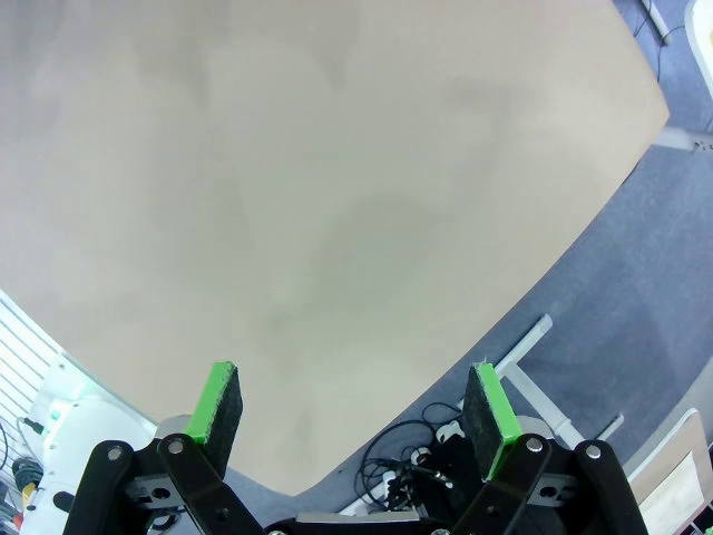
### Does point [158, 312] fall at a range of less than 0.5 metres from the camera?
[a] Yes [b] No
[a]

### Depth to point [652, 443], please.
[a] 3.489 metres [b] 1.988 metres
[b]

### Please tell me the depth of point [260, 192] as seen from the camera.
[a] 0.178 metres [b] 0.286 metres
[b]

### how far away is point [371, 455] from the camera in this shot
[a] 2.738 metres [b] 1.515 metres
[b]

